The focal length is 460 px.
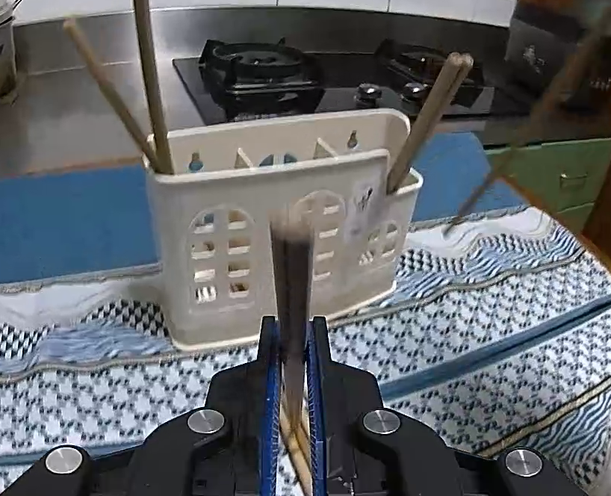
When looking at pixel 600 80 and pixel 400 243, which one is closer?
pixel 400 243

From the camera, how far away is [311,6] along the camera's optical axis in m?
1.062

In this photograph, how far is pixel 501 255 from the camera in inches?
17.38

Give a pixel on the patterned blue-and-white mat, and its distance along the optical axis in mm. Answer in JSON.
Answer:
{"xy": [478, 329], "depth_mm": 360}

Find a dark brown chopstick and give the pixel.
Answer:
(290, 284)

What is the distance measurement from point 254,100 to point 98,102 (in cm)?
28.7

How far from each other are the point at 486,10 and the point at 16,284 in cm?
146.9

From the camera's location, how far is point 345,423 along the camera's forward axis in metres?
0.082

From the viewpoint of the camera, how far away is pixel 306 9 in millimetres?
1038

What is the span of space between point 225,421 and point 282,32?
112.7 cm

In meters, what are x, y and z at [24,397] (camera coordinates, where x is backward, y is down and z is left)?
(-0.265, 0.107, 0.193)

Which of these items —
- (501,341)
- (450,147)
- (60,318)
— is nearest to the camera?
(60,318)

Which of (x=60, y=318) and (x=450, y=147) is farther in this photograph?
(x=450, y=147)

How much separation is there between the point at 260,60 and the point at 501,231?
1.903 feet

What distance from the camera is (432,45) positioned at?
1230mm

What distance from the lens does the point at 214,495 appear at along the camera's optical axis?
0.064 metres

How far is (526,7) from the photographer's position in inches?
40.05

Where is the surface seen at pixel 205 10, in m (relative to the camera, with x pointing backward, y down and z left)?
(-0.948, -0.548, 0.233)

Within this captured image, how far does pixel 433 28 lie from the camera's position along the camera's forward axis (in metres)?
1.203
